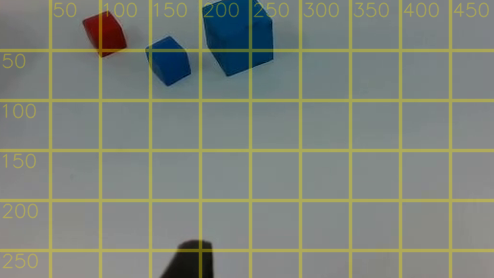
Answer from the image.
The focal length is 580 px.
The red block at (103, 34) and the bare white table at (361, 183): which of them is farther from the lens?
the red block
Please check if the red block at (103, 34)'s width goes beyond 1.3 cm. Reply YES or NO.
YES
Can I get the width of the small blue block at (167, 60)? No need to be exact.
4 cm
